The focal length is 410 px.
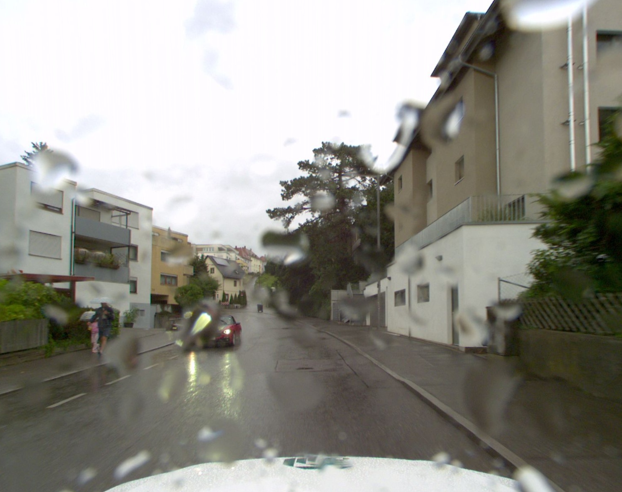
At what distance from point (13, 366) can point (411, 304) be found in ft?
45.8

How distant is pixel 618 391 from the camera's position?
528cm

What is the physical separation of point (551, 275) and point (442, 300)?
635cm

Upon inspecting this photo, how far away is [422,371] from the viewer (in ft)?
27.9

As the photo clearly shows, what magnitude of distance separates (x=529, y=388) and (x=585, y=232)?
8.24 feet

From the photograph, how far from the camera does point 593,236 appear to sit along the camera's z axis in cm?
588

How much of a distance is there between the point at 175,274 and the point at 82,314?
3792 centimetres

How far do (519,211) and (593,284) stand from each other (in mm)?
9625

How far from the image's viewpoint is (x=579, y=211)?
252 inches

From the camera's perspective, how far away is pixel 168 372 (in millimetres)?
9521

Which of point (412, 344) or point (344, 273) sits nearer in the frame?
point (412, 344)

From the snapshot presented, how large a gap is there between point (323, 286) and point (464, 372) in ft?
104

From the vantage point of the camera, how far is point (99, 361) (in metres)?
11.4

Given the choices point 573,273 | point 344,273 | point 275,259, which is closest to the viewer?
point 573,273

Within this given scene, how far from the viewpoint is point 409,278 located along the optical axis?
17.4m

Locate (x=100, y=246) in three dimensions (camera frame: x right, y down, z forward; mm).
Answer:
(-15316, 108, 29826)

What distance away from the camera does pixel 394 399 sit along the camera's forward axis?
20.5 feet

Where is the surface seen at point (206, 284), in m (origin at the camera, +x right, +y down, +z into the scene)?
(-14.23, 5.30, 55.24)

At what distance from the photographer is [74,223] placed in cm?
2614

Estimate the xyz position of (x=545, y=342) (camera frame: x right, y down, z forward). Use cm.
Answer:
(412, 169, 700)

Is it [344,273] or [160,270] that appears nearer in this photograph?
[344,273]

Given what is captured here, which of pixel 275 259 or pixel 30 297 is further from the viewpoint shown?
pixel 275 259

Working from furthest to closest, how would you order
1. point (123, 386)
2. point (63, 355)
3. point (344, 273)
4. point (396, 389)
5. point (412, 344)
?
1. point (344, 273)
2. point (412, 344)
3. point (63, 355)
4. point (123, 386)
5. point (396, 389)
